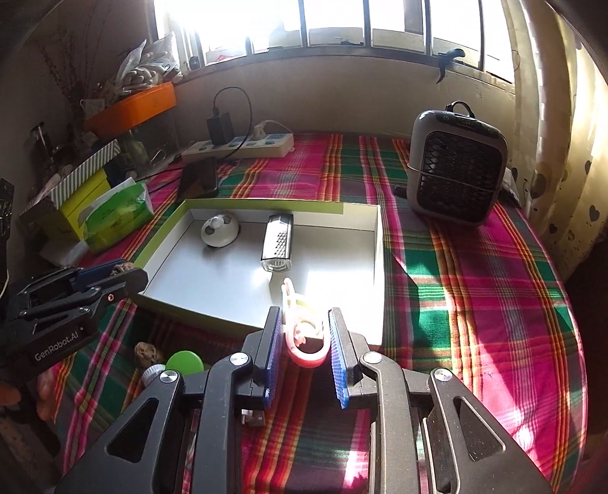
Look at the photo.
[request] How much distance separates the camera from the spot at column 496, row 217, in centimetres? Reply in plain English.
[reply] 25.8 cm from the camera.
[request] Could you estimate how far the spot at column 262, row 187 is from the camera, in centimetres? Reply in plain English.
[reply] I'd say 33.6 cm.
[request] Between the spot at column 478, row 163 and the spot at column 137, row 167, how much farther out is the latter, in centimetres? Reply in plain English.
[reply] That's about 27.9 cm.
